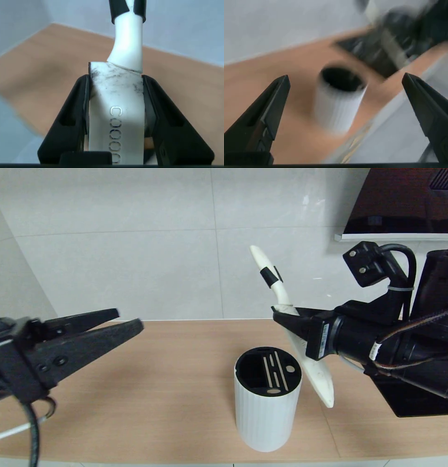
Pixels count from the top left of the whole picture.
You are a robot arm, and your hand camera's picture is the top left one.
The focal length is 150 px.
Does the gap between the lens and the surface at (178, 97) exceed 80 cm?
No.

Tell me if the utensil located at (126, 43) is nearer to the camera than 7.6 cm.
No.

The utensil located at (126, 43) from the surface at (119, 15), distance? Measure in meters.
Approx. 0.025 m.

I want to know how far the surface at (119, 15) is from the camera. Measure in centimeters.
Approx. 12.6 cm.

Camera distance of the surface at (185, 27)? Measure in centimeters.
Approx. 60.6 cm.

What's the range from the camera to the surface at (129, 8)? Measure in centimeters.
Approx. 12.4 cm.

